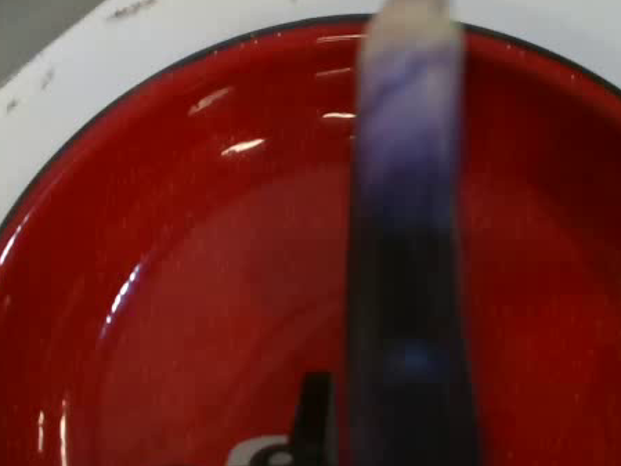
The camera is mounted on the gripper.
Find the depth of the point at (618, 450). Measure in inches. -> It's 9.8 inches away.
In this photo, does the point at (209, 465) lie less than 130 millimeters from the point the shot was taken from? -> no
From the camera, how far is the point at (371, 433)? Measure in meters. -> About 0.234 meters from the camera.
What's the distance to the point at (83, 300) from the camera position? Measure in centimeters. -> It's 27.6 centimeters away.
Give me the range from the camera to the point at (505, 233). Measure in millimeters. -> Close to 270 millimeters.
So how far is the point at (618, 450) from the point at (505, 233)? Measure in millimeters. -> The distance is about 75 millimeters.
